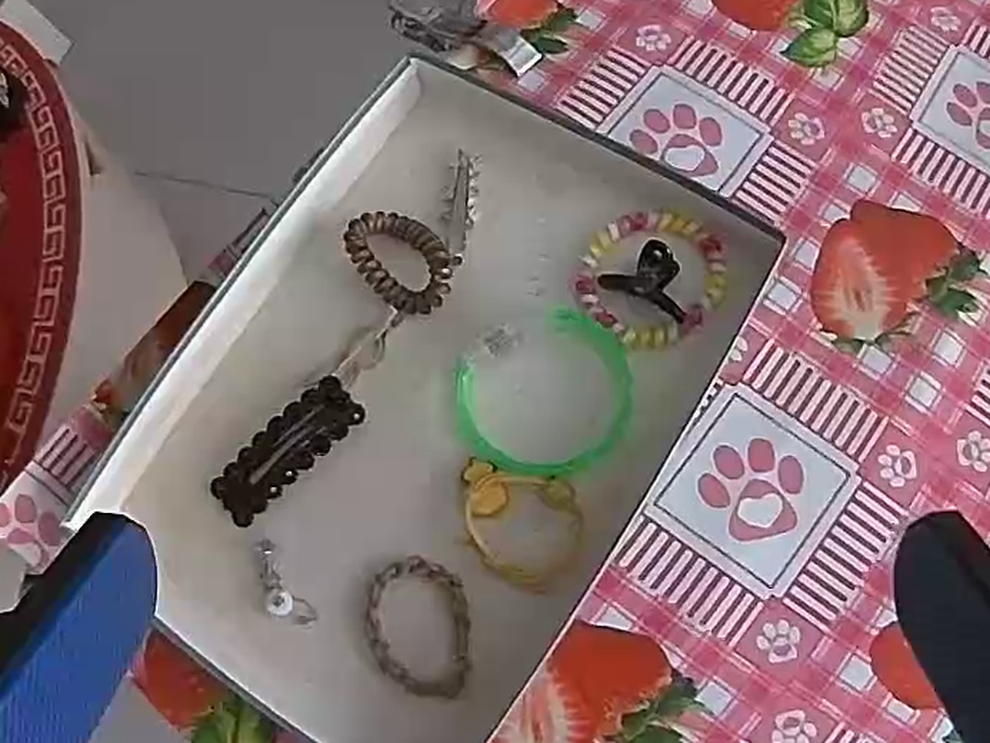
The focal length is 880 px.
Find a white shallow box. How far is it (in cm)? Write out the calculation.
Position in the image: (375, 499)
Endpoints: (228, 280), (616, 538)
Apparent span = sqrt((616 - 228)^2 + (538 - 280)^2) = 466 px
Actual span: about 21.3 cm
Depth = focal length * actual span / apparent span = 880 * 21.3 / 466 = 40.2 cm
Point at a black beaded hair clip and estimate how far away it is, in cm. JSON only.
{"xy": [312, 422], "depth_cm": 38.5}
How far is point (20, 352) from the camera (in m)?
0.647
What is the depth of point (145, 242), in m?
0.846
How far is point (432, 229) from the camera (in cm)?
42.7
